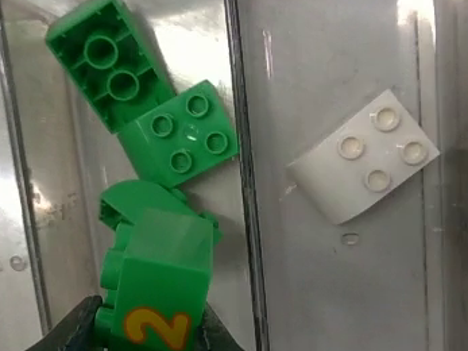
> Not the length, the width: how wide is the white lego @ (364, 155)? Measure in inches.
Around 1.2 inches, I'd say.
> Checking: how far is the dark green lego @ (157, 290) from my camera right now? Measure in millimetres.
121 millimetres.
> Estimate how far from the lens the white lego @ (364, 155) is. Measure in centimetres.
It's about 20.2 centimetres away.
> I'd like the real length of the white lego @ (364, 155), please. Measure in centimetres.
4.7 centimetres.
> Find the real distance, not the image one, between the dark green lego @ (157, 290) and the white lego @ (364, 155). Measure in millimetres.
Best guess: 121 millimetres.
